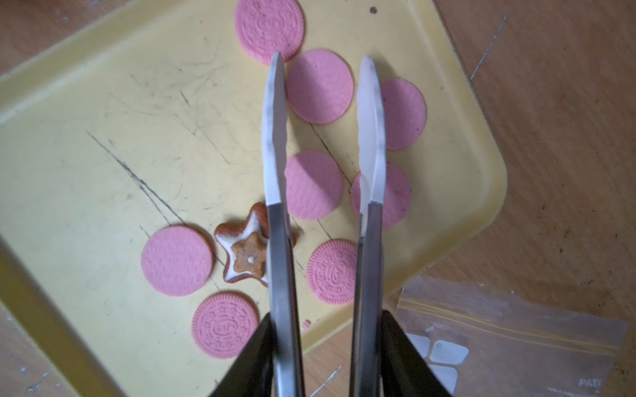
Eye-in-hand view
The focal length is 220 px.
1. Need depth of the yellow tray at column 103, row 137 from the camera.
0.135 meters.
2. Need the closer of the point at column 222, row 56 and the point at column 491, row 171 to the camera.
The point at column 222, row 56.
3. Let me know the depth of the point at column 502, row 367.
0.178 meters.
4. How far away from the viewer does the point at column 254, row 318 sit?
0.152 meters.
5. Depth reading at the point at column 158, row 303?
0.146 meters.
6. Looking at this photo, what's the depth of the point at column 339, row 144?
0.151 meters.
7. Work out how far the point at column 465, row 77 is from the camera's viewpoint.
0.149 meters.
